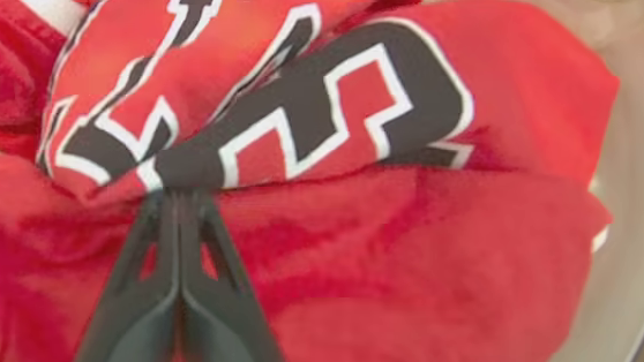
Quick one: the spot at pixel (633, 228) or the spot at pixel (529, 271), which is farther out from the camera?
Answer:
the spot at pixel (633, 228)
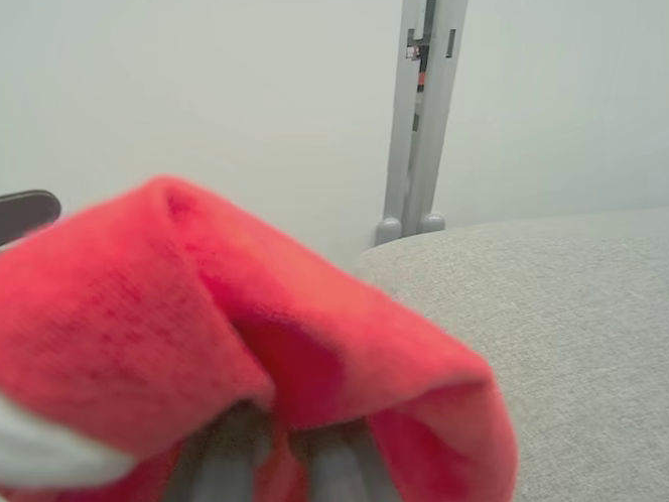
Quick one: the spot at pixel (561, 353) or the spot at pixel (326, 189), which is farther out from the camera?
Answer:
the spot at pixel (326, 189)
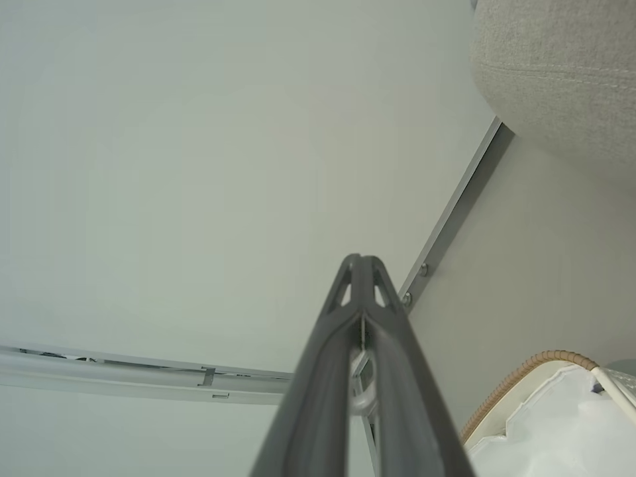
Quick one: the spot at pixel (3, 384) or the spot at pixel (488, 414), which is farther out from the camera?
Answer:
the spot at pixel (3, 384)
